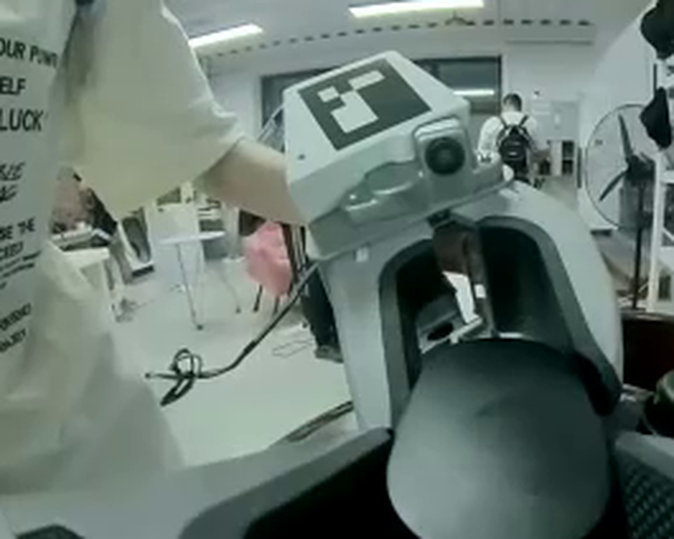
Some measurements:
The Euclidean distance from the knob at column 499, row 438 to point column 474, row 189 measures 12.1 cm.
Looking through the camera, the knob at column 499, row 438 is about 8.2 cm away.
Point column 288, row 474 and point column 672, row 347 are 41.7 cm apart.
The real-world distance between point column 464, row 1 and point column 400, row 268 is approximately 366.6 cm.
